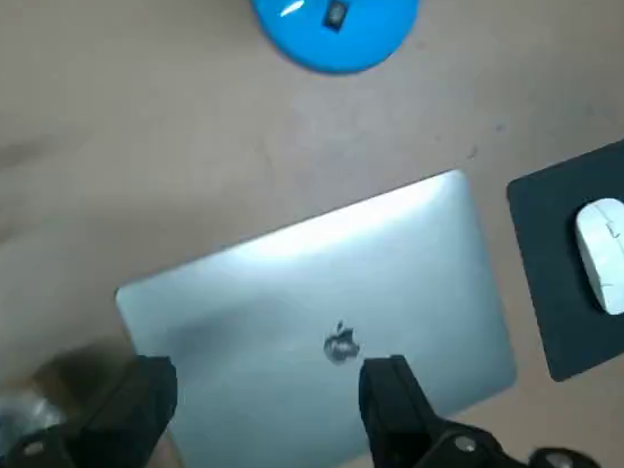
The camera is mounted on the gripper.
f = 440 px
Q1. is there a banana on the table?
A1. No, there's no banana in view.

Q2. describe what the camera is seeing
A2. A silver Apple laptop lies on a tan surface between black gripper fingers, with a white mouse on a dark mouse pad to the right and a round blue object at the top.

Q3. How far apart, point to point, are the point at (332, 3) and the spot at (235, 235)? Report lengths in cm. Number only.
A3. 18.8

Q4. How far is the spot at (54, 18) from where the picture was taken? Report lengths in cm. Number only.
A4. 30.3

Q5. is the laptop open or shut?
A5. The laptop is shut.

